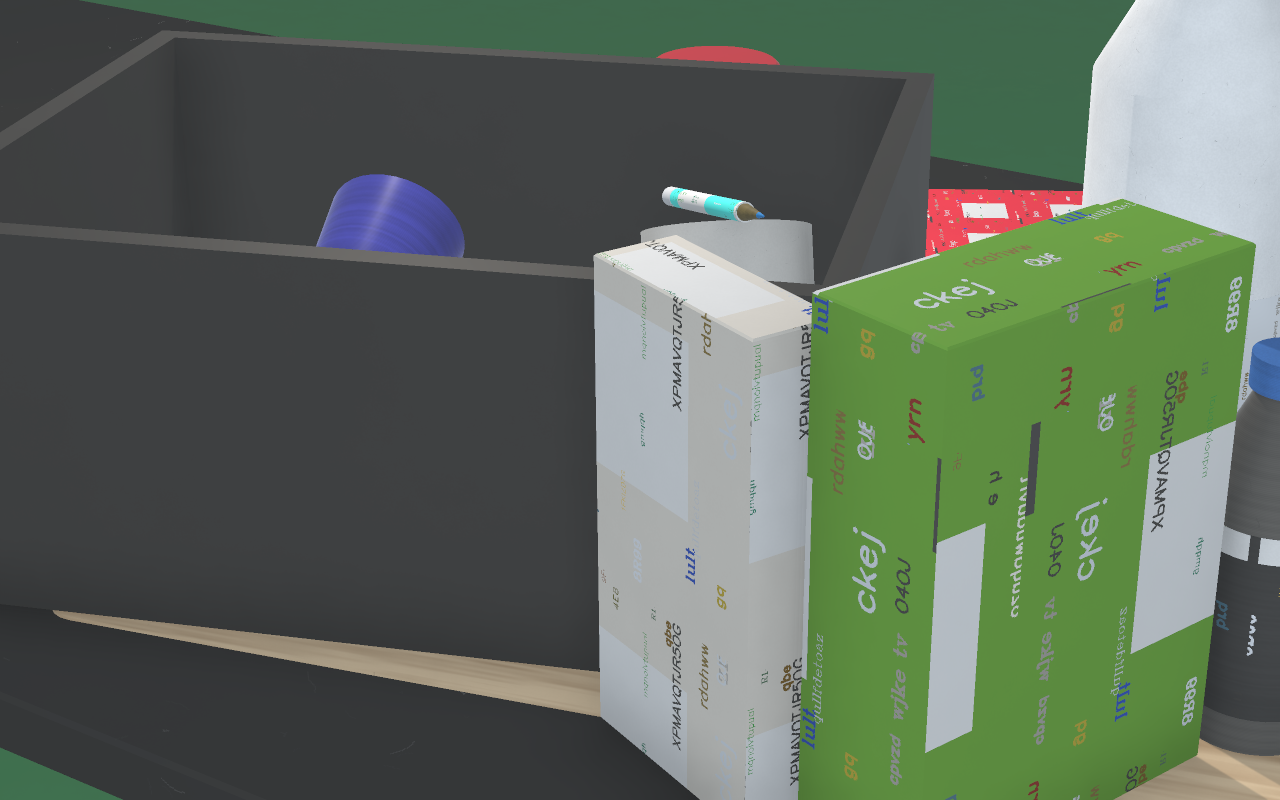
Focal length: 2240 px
Query: Where along the depth axis is the pen located at 710,204, counting from the camera? Use inches. Roughly is fine.
Result: 41 inches.
Query: Depth check: is the point at 74,798 in front of the point at 1044,315 from the camera's point of view? Reply YES or NO.
Result: NO.
Query: Estimate how far from the lens the box located at 1019,510 is. Use inches. Roughly is fine.
Result: 29 inches.
Query: Could you check if the point at 1241,410 is closer to the camera than 15 inches? Reply YES or NO.
Result: NO.
Query: Looking at this photo, what's the depth of the point at 454,606? Use inches. Roughly is fine.
Result: 36 inches.
Query: Based on this photo, what's the distance between the box located at 1019,510 and the point at 74,798? Use inches. Roughly is fine.
Result: 60 inches.
Query: Compute the depth of the point at 544,467 in camera coordinates. Use inches. Roughly is fine.
Result: 34 inches.
Query: Give me the range from the camera to the point at 487,655. Use inches. Roughly is fine.
Result: 36 inches.
